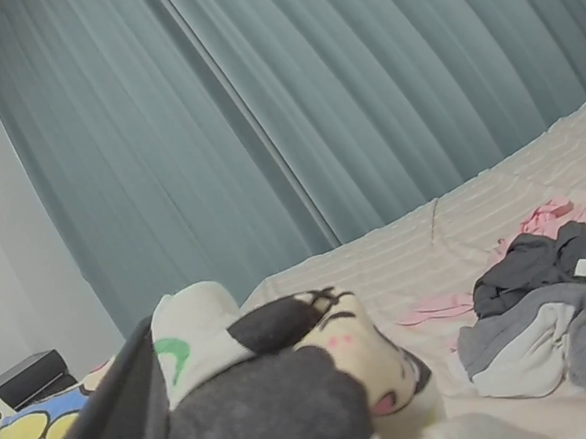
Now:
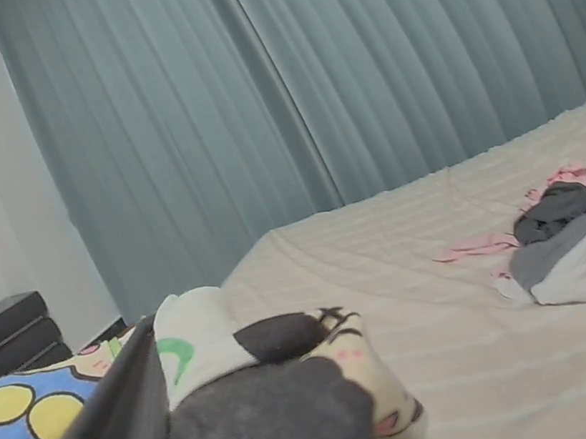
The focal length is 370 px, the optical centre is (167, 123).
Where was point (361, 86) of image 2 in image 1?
[341, 121]
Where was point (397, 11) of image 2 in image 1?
[367, 37]
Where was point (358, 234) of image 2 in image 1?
[338, 284]
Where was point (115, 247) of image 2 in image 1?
[127, 300]
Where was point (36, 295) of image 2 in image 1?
[55, 353]
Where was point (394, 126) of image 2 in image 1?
[381, 157]
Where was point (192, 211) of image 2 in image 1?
[193, 261]
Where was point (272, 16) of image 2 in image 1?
[242, 61]
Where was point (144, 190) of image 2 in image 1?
[146, 244]
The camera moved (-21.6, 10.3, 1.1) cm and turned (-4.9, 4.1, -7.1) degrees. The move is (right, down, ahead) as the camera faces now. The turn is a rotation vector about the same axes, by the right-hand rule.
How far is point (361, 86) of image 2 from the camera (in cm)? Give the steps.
In image 1: (341, 121)
Lens distortion: too large to triangulate
Depth by eye ~ 147.0 cm
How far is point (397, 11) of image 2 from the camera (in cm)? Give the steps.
In image 1: (367, 37)
Lens distortion: too large to triangulate
Depth by eye ~ 134.9 cm
